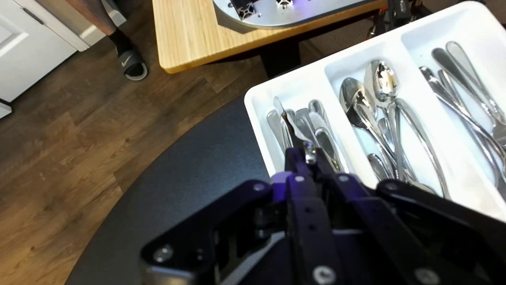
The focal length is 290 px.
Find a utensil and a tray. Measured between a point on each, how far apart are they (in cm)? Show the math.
Utensil: at (410, 115), depth ≈ 33.3 cm
Tray: at (403, 46), depth ≈ 32.7 cm
Gap in the image plane ≈ 7.7 cm
Depth gap = 33.3 - 32.7 = 0.6 cm
Distance = √(gap in the image plane² + depth gap²) = √(7.7² + 0.6²) = 7.7 cm
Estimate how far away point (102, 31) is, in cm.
131.2
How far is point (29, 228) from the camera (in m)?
1.27
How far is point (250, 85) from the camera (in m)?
1.26
